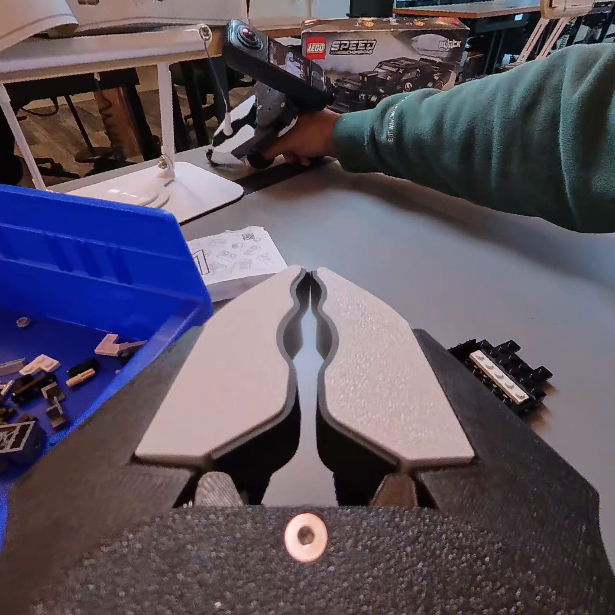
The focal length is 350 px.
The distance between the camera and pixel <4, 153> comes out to 1617 millimeters.
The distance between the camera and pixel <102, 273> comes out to 222 millimeters.
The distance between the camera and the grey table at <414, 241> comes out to 343 millimeters.
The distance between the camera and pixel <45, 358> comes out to 235 millimeters.
